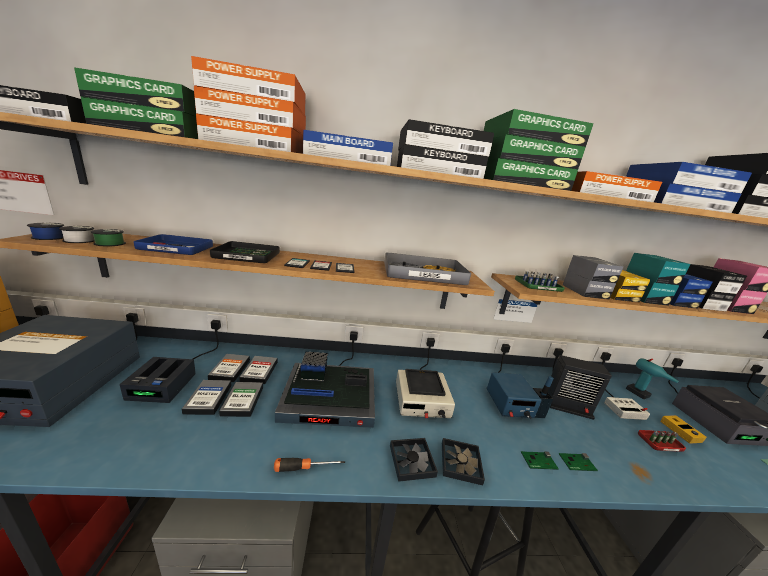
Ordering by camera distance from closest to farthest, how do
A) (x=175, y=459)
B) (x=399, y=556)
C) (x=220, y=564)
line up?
1. (x=175, y=459)
2. (x=220, y=564)
3. (x=399, y=556)

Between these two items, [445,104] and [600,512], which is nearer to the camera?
[445,104]

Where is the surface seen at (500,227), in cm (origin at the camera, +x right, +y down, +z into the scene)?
(51.3, -26.6, 123.5)

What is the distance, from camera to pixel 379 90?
1031mm

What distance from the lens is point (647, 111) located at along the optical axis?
1.102m

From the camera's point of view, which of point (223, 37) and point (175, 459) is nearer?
point (175, 459)

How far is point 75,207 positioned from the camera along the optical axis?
43.99 inches

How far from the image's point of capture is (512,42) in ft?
3.283

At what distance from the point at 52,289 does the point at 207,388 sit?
2.966ft

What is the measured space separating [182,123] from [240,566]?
1416 millimetres

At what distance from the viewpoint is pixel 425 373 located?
3.912ft

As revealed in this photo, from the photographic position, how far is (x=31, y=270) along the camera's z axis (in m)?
1.196

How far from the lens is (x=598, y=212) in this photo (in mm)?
1234

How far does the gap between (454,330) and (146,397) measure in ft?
4.096

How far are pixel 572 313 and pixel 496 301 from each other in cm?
40.7

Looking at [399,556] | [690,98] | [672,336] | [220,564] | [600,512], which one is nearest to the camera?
[220,564]

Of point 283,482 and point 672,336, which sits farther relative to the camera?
point 672,336

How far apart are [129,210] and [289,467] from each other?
1.167m

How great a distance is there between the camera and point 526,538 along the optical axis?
1214 mm

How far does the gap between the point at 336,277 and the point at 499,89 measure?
36.53 inches

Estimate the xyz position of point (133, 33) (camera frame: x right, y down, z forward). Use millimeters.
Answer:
(-837, -850, 938)

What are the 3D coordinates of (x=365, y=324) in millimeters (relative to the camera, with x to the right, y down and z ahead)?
(-88, 173, 1329)

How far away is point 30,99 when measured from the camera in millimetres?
800
